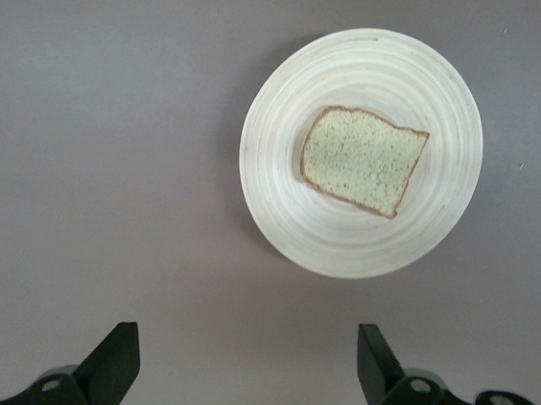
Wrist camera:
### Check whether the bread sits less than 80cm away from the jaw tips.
Yes

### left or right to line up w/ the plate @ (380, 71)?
Right

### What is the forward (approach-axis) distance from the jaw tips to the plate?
Around 29.9cm

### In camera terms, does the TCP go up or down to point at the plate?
Up

